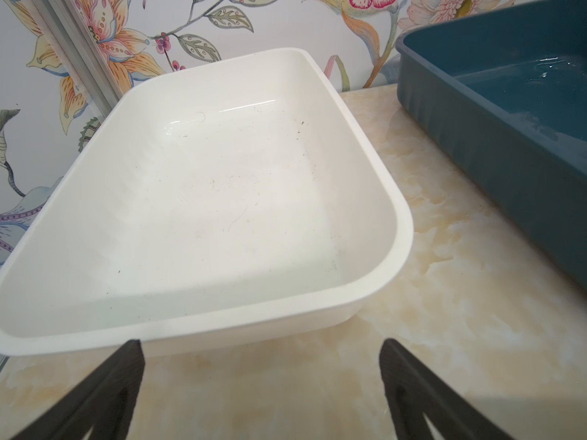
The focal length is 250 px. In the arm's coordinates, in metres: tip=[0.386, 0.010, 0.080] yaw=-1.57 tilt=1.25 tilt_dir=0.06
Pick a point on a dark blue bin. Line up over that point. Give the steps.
Dark blue bin: pixel (509, 80)
Going straight down, the gripper lands at: (282, 395)
Error right in the image: about 0.301 m
Error up in the image: about 0.295 m
Image right, in the arm's axes = (cos(yaw), sin(yaw)) = (cos(-1.57), sin(-1.57)) = (0.001, -1.000)
Image up, in the arm's axes = (-sin(yaw), cos(yaw)) = (1.000, 0.001)
Move = error right * image right + error up * image up = 0.301 * (0.001, -1.000) + 0.295 * (1.000, 0.001) = (0.295, -0.301) m
Target = tip + move = (0.386, 0.010) + (0.295, -0.301) = (0.681, -0.291) m
Length of the move = sqrt(0.295^2 + (-0.301)^2) = 0.421 m
Lined up to begin with (within 0.02 m)? 0.421 >= 0.02, so no
